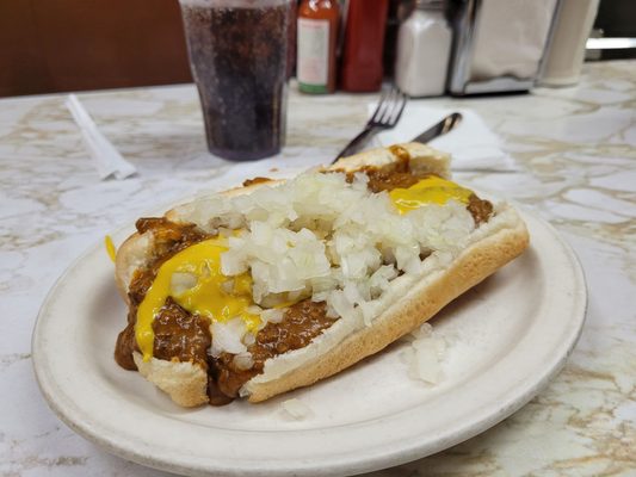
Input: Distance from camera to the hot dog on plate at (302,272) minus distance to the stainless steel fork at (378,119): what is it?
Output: -0.251 m
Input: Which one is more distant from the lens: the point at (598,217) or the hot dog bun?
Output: The point at (598,217)
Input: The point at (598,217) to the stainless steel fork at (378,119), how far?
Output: 0.170 m
